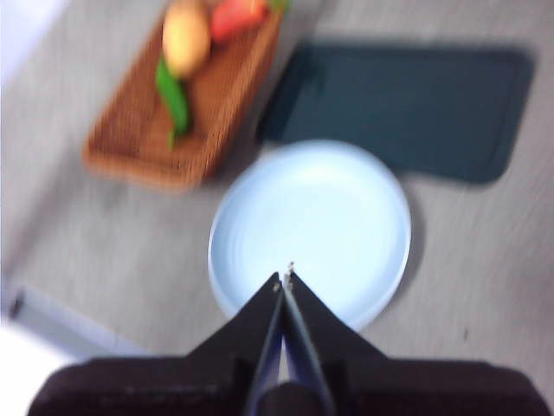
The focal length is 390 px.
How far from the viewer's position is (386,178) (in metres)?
0.374

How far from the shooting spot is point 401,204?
0.367 meters

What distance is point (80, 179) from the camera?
0.556 meters

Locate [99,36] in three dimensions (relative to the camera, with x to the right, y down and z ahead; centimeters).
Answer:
(-32.5, -29.9, 69.0)

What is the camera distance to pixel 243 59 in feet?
1.678

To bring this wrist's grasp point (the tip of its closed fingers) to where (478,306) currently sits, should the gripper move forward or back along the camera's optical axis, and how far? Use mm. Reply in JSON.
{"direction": "forward", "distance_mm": 182}

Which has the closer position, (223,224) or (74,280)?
(223,224)

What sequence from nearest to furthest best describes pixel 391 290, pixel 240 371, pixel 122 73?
pixel 240 371 < pixel 391 290 < pixel 122 73

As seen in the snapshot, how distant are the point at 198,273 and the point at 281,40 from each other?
12.57 inches

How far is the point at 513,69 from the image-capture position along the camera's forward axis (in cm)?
37.7

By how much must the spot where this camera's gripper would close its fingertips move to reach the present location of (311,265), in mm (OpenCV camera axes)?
(27, 31, 246)

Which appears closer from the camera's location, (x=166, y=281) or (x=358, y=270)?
(x=358, y=270)

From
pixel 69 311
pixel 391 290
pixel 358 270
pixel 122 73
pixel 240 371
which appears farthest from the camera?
pixel 122 73

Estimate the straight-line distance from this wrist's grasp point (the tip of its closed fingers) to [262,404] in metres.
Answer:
0.070

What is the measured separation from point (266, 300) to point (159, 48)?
0.495 meters

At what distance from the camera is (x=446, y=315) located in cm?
32.1

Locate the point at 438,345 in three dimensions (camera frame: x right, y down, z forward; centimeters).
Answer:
(12.4, 11.1, 31.5)

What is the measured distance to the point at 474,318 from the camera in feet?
1.027

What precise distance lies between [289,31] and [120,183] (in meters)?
0.302

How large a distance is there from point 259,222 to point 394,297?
16.0 cm

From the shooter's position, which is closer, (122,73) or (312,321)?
(312,321)

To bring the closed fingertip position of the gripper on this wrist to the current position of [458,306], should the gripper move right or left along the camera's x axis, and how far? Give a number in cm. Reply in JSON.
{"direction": "right", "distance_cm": 14.3}

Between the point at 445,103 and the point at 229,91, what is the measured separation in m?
0.258

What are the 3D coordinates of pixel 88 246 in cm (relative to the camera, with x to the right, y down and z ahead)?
(-24.8, 5.1, 49.9)

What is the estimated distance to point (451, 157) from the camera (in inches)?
14.41

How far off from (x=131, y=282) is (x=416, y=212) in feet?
1.062

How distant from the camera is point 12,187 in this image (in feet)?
1.990
